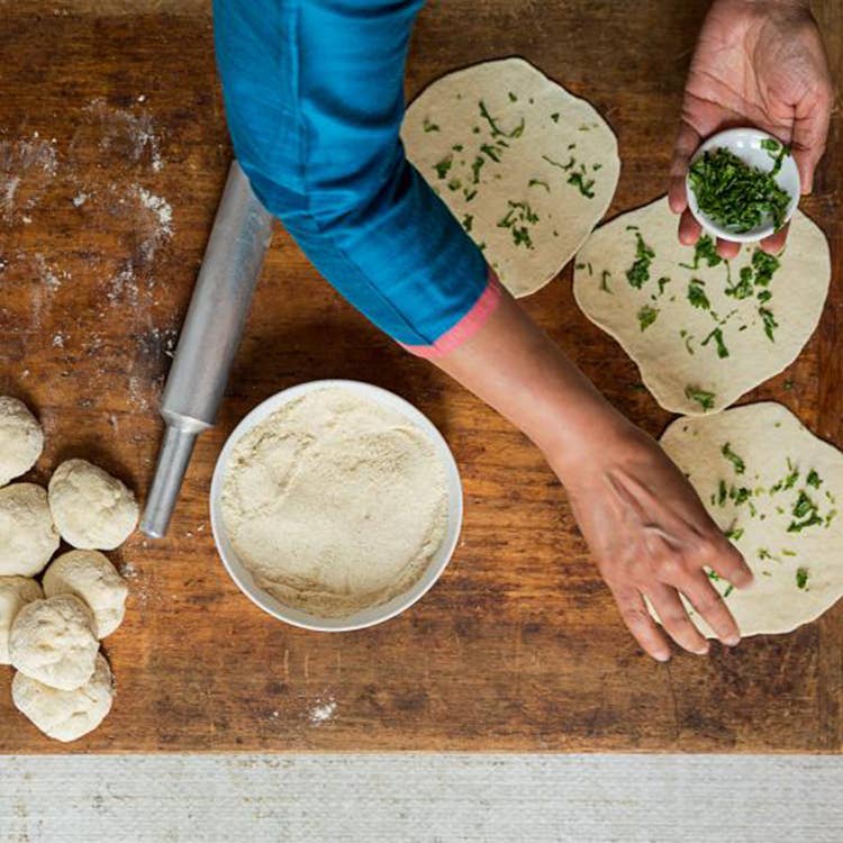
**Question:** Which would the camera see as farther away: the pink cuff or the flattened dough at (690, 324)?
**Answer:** The flattened dough

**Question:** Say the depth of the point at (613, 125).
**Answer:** 1135mm

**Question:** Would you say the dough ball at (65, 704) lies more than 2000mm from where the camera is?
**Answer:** No

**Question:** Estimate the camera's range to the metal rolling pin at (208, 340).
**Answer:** 1072mm

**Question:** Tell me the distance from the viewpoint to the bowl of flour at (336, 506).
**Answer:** 1091mm

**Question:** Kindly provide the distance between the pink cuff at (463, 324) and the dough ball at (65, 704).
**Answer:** 428mm

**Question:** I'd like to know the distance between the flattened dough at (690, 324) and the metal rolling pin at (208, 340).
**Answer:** 360mm

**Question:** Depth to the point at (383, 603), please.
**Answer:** 1085mm

